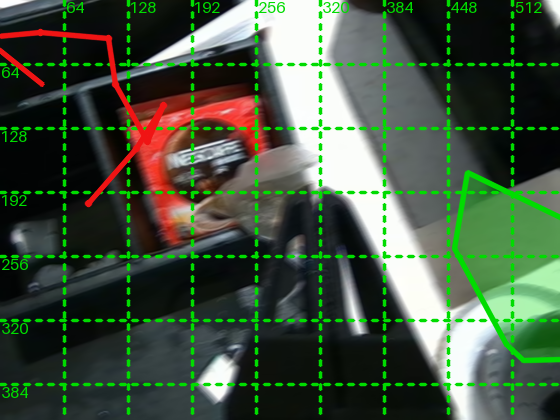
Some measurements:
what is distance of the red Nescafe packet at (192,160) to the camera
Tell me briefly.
It's about 21.2 centimeters away.
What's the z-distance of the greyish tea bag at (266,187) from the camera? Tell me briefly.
That's 15.8 centimeters.
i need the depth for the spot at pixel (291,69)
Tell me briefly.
27.4 centimeters, roughly.
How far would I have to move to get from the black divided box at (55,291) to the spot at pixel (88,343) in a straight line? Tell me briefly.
Roughly 7.0 centimeters in a straight line.
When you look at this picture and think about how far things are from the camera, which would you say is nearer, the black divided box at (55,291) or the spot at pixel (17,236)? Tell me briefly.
The black divided box at (55,291), I think.
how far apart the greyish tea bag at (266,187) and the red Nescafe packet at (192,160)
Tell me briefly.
It comes to 6.8 centimeters.
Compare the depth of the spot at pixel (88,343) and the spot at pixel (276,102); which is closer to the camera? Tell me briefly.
It's the spot at pixel (276,102).
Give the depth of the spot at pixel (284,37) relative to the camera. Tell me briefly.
About 27.8 centimeters.
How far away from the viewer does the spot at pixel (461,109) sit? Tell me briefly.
About 26.7 centimeters.
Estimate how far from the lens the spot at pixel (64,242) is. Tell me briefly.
That's 23.7 centimeters.
